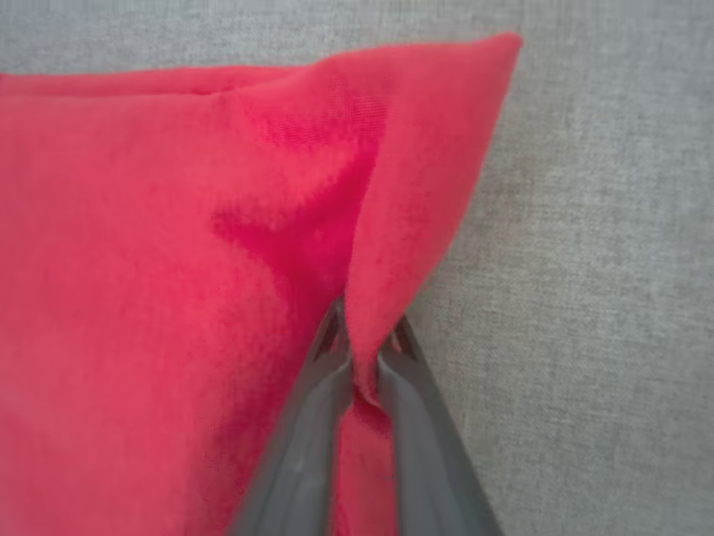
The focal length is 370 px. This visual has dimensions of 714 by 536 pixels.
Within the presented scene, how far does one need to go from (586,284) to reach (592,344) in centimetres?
1.5

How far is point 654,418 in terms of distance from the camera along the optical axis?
8.1 centimetres

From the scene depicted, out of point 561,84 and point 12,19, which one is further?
point 12,19

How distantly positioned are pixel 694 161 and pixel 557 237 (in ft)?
0.12

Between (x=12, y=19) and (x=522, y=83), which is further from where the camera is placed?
(x=12, y=19)

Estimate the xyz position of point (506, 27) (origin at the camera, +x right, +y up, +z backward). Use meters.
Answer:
(0.038, 0.061, -0.093)

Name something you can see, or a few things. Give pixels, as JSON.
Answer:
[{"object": "folded red garment", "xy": [124, 223]}]

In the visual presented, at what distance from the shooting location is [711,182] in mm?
80

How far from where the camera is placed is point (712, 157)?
0.263 ft

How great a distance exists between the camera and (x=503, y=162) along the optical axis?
0.09 meters

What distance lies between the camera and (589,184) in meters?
0.09

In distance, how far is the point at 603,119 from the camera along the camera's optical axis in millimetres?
87

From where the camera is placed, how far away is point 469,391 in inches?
3.67

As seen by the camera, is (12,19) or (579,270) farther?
(12,19)

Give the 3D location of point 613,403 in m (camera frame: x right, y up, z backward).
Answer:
(0.064, -0.034, -0.084)

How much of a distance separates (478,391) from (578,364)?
0.084 feet

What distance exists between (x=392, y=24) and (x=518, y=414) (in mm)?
109

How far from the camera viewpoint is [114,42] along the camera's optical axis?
0.418 feet
